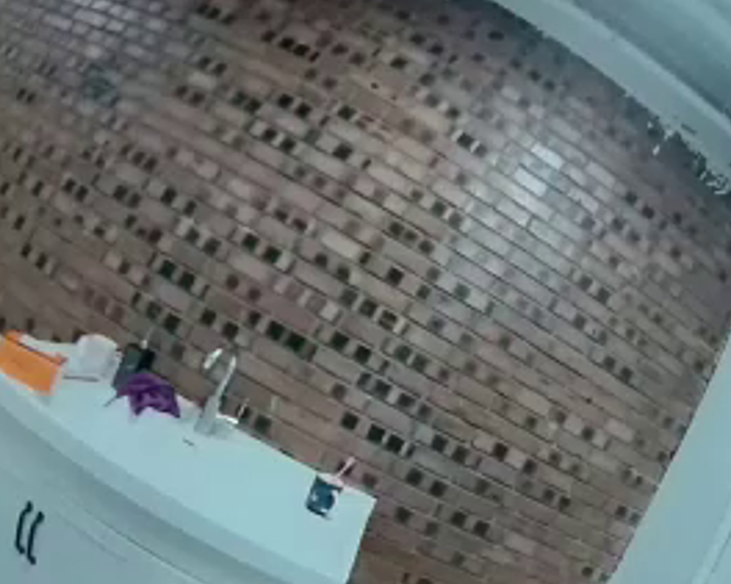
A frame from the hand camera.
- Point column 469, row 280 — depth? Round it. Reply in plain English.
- Measured from the camera, point column 469, row 280 is 126 centimeters away.
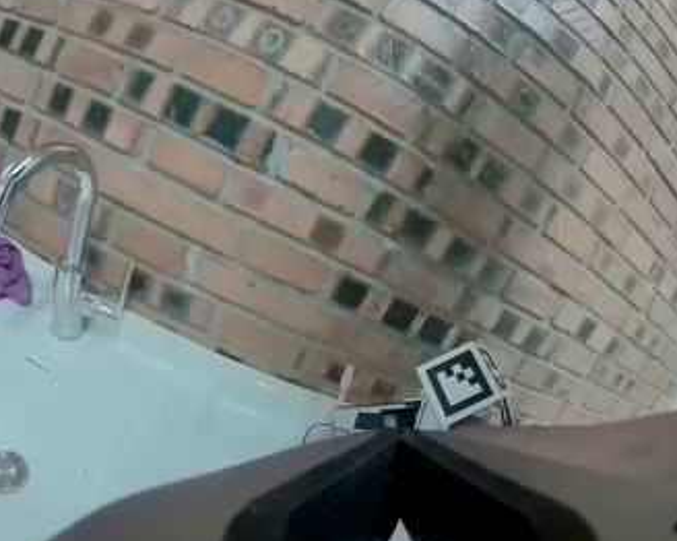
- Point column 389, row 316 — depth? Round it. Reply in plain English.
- Measured from the camera, point column 389, row 316 is 45 centimeters away.
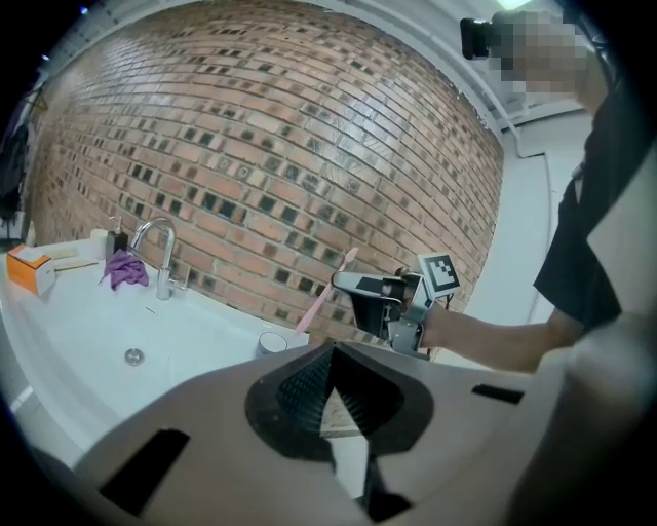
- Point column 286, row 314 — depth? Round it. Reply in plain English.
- Measured from the camera, point column 286, row 314 is 51 centimeters away.
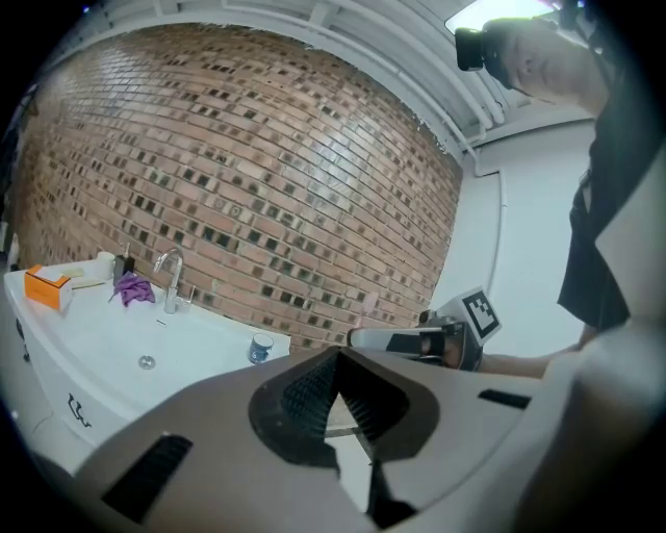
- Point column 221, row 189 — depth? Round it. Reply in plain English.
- Measured from the camera, point column 221, row 189 is 50 centimeters away.
